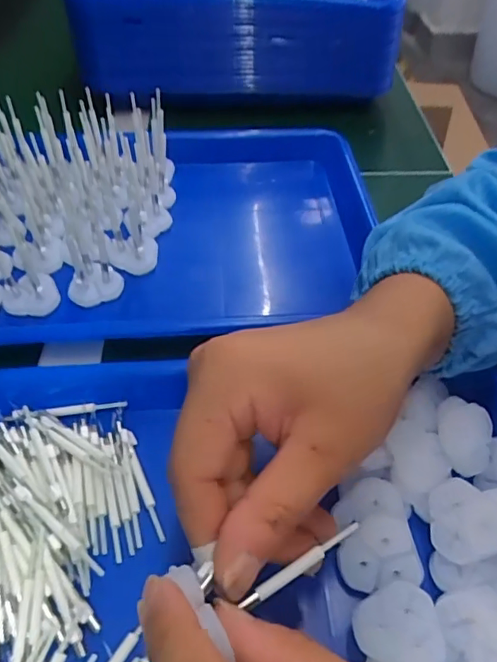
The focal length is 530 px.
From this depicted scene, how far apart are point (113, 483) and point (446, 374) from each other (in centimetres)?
18.9

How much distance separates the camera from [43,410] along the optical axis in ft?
1.004

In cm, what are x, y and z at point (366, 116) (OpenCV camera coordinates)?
(13.8, -25.0, 61.2)

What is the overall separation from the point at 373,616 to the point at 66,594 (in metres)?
0.137

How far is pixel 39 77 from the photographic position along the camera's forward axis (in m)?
0.956

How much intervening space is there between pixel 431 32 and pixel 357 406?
8.904 feet

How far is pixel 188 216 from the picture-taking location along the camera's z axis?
46.1cm

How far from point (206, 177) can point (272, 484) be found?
36.8cm

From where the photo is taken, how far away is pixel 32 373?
30.6cm

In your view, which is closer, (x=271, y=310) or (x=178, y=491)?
(x=178, y=491)

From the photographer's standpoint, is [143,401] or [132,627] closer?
[132,627]

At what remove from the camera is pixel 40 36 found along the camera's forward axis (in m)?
0.914

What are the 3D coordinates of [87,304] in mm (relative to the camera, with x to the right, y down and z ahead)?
(-113, -19, 370)

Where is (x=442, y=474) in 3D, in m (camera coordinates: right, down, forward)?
(0.100, 0.074, 0.271)

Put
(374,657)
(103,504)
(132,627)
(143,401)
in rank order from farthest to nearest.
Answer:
(143,401) > (103,504) > (132,627) > (374,657)

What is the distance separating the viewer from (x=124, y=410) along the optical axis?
31.1cm

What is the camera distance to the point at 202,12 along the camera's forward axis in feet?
1.562

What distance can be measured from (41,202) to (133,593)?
0.945 ft

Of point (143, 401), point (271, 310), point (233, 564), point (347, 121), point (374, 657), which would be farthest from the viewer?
point (347, 121)

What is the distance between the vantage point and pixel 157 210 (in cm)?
42.1

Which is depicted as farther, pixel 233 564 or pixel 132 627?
pixel 132 627

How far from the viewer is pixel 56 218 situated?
1.338ft

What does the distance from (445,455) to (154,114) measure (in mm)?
335
